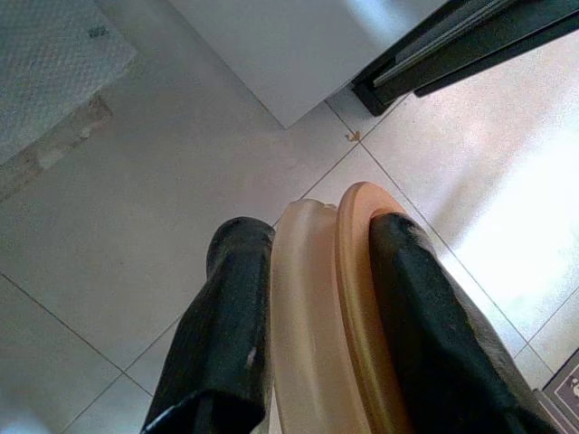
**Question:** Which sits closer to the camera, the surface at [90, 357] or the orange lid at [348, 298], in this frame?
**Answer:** The orange lid at [348, 298].

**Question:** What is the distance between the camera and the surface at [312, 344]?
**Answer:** 68 mm.

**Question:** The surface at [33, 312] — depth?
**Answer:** 601 mm.

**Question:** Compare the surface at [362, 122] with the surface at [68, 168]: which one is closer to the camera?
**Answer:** The surface at [68, 168].

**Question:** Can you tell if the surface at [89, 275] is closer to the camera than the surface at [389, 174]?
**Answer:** Yes.

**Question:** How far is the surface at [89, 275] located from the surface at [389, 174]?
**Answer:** 567 mm.

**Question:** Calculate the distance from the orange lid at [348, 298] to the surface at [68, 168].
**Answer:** 638 mm.

